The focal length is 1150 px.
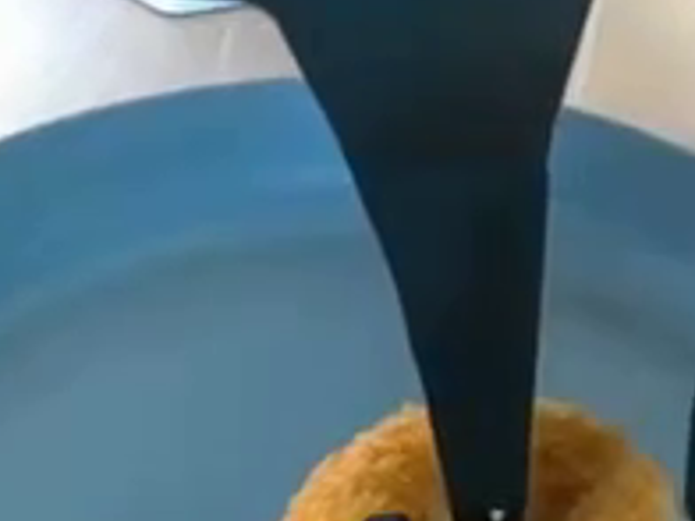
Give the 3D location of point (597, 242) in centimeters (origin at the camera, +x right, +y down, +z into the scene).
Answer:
(4.4, -0.3, 19.8)

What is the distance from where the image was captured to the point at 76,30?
0.875ft

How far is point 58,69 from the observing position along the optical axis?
257 millimetres

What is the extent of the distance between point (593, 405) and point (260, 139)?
0.08 metres

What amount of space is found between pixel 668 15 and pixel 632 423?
4.81 inches

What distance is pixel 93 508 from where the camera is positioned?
0.17 m

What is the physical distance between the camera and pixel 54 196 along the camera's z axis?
204mm

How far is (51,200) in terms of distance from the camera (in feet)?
0.67

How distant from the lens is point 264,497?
0.17 metres

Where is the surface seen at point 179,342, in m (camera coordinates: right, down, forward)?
(-0.027, 0.014, 0.189)

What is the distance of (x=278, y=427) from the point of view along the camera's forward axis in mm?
175

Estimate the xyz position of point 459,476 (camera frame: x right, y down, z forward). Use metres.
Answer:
(0.013, 0.024, 0.127)

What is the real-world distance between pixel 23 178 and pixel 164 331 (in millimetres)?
37

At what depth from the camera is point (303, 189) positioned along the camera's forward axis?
21.1cm

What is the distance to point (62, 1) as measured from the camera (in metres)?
0.28
